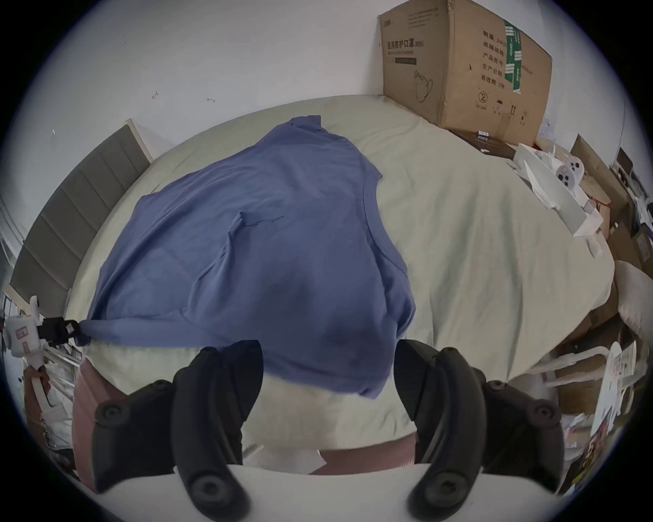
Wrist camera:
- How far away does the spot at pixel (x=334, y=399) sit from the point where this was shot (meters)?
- Maybe 0.136 m.
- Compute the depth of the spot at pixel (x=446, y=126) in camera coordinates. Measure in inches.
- It's about 16.7 in away.
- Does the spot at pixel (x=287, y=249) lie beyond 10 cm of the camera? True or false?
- True.
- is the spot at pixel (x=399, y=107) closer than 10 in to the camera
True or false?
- False.
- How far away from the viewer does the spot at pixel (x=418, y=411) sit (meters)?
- Approximately 0.069 m.
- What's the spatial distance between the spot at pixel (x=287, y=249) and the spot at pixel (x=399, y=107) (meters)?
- About 0.739 m apart.
